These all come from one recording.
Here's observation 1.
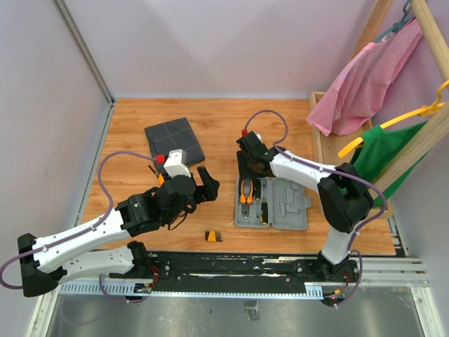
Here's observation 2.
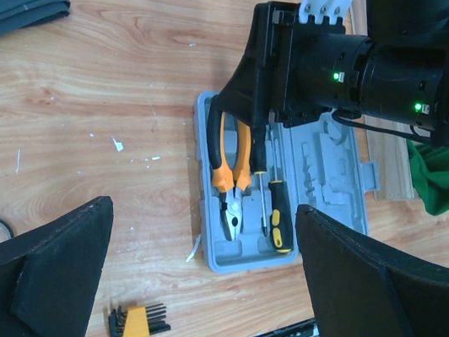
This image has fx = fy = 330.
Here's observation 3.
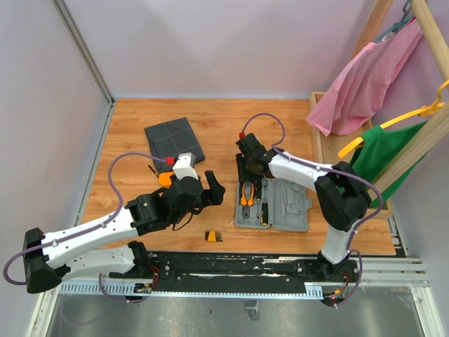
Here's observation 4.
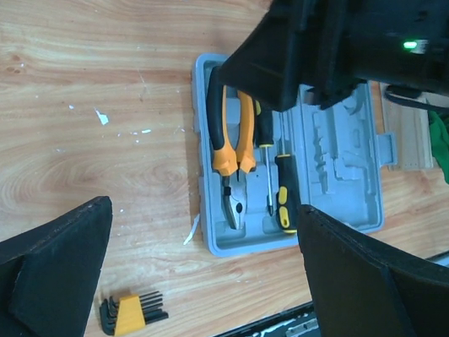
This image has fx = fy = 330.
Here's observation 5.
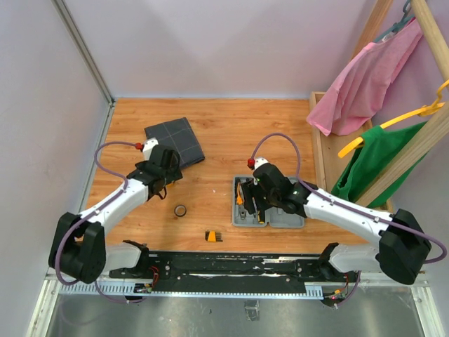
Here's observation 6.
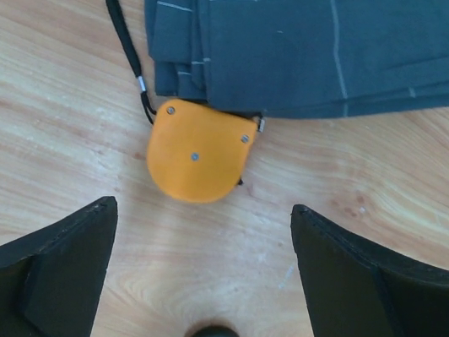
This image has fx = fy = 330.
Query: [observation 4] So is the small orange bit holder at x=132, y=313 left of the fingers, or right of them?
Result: It's left for the small orange bit holder at x=132, y=313.
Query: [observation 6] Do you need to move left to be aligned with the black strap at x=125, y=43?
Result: yes
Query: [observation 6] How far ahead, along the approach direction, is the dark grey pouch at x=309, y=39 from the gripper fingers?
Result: 98 millimetres ahead.
